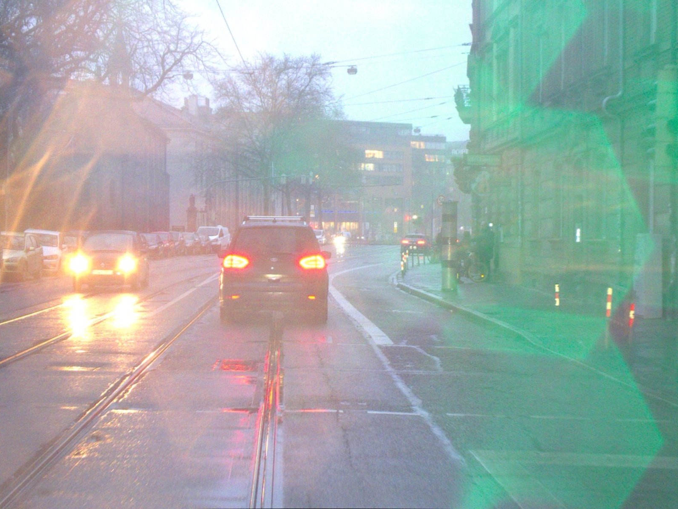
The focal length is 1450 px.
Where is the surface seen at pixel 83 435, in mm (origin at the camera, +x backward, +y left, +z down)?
(-10804, 1906, 1338)

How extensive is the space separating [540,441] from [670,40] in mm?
3706

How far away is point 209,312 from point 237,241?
124 cm

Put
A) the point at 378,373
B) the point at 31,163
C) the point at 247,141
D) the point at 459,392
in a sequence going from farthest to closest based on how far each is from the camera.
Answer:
1. the point at 31,163
2. the point at 247,141
3. the point at 378,373
4. the point at 459,392

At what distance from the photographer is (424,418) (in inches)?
493

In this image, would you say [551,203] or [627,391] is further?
[551,203]

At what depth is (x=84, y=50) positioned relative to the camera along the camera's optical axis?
52.0 meters

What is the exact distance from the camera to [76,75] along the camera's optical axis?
2270 inches

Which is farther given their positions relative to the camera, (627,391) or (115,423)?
(627,391)

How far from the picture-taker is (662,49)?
12.4m

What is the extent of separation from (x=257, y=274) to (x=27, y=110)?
3313cm

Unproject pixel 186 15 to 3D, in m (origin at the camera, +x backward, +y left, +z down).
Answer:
(-55.48, 5.84, -9.06)

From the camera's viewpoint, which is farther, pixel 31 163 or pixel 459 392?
pixel 31 163

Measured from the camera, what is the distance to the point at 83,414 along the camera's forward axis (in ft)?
39.3

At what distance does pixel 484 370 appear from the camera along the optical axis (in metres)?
17.0

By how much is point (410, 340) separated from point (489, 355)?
2067 millimetres

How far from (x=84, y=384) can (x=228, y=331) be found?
30.3 feet

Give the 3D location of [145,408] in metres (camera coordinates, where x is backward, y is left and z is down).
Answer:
(-12.55, 1.68, 1.33)

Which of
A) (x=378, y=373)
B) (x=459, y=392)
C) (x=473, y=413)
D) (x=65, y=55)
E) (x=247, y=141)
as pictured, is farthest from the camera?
(x=65, y=55)

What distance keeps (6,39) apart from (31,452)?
91.3 ft

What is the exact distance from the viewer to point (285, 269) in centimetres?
2370

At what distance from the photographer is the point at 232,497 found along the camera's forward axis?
8446mm

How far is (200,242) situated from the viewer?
23.8m
